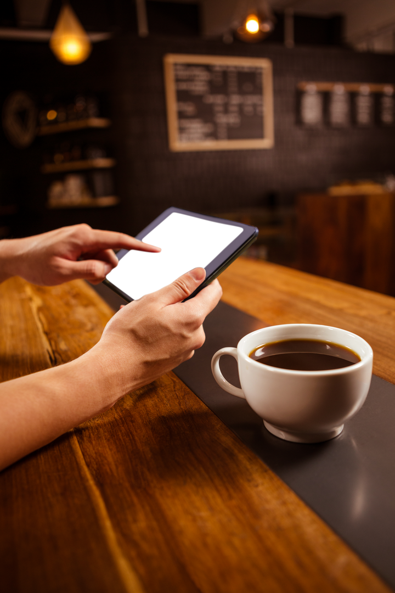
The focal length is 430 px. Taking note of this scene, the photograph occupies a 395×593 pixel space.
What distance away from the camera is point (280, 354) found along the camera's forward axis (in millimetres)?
462

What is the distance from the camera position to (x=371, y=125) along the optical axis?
17.5 feet

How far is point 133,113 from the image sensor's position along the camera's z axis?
13.4 feet

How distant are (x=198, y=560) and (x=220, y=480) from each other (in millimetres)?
82

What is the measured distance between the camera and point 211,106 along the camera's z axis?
437cm

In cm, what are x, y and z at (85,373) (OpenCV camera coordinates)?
(-12, 8, 45)

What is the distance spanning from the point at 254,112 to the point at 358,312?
170 inches

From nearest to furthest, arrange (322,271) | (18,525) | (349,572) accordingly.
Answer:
1. (349,572)
2. (18,525)
3. (322,271)

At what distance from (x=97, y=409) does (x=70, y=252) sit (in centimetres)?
33

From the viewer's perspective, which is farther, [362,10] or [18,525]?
[362,10]

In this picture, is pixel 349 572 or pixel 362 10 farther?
pixel 362 10

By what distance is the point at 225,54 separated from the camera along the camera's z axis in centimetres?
438

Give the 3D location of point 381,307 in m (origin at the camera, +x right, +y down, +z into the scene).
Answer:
(0.36, 0.02, 0.84)

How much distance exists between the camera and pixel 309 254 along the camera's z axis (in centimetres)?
295

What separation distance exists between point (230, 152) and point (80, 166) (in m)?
1.59

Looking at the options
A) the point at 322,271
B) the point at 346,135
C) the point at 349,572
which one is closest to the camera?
the point at 349,572

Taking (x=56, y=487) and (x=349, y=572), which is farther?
(x=56, y=487)

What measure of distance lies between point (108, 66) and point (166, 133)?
0.80 meters

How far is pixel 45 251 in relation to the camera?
2.30 feet

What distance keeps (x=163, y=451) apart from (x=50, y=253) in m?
0.42

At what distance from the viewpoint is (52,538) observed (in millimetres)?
318

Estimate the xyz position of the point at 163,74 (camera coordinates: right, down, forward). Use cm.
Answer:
(-33, -218, 418)

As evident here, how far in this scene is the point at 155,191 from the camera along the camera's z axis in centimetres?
435
